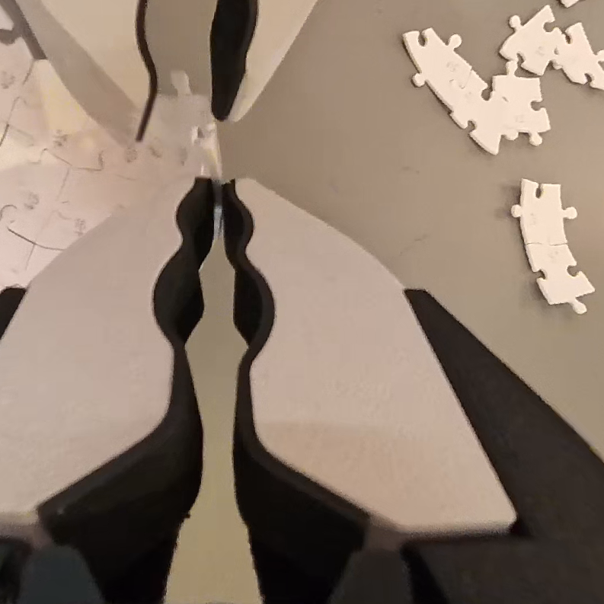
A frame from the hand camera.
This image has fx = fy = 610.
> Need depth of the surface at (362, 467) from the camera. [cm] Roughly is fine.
7 cm
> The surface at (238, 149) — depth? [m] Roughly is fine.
0.23 m
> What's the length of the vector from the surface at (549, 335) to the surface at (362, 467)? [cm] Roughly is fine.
25 cm
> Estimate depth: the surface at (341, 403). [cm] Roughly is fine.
8 cm
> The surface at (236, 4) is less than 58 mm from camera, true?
no
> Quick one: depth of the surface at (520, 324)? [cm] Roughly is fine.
29 cm
